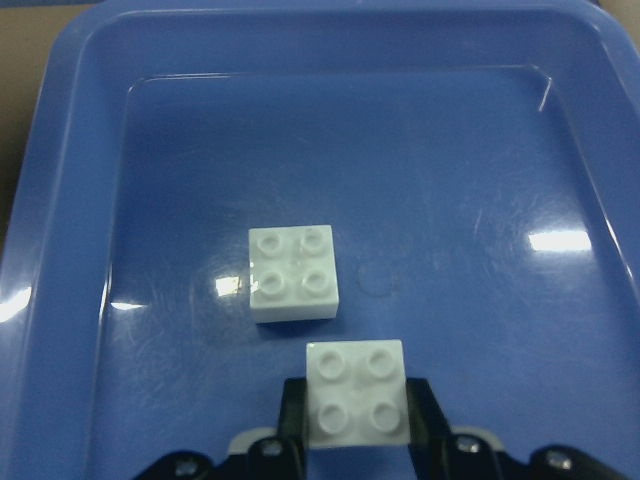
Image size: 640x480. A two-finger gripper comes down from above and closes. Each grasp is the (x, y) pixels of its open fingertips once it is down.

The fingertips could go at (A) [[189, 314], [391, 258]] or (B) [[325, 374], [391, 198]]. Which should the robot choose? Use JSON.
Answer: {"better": "A", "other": "slips"}

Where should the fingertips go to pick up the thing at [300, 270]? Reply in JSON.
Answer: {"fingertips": [[225, 281], [359, 277]]}

